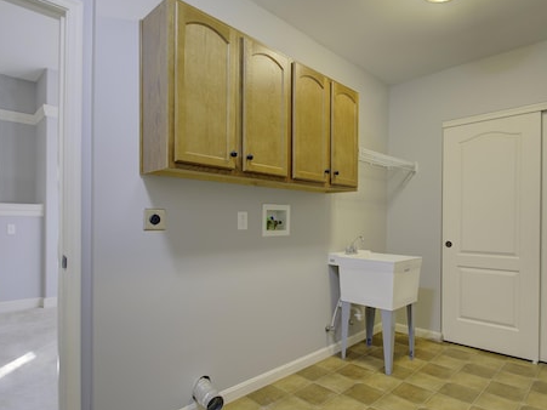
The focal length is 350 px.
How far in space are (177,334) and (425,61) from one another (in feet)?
9.76

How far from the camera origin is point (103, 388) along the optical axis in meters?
1.65

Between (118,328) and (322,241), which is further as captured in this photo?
(322,241)

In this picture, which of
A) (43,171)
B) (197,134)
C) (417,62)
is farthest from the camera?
(43,171)

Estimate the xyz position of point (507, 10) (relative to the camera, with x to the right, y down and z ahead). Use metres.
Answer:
(1.57, -1.29, 2.32)

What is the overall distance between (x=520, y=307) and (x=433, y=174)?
1364mm

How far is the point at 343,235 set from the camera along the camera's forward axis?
3.06m

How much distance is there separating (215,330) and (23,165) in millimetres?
4253

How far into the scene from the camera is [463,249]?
3.03m

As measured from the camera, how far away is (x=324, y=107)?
240 centimetres

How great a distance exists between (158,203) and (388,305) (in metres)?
1.69

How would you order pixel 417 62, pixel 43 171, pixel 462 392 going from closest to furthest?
1. pixel 462 392
2. pixel 417 62
3. pixel 43 171

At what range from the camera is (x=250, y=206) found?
2321 mm

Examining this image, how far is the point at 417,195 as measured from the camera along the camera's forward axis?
3378mm

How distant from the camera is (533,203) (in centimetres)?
268

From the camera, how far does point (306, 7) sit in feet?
8.04

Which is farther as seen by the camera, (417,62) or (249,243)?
(417,62)

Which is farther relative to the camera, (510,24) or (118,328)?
(510,24)

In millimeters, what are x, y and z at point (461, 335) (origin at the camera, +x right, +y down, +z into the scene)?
(1707, 1183, 3002)

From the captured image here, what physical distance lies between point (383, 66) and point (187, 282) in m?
2.61

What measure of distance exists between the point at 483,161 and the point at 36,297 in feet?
17.4

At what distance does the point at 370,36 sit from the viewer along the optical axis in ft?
9.09

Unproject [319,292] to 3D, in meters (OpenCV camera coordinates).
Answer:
(0.38, 0.72, 2.79)
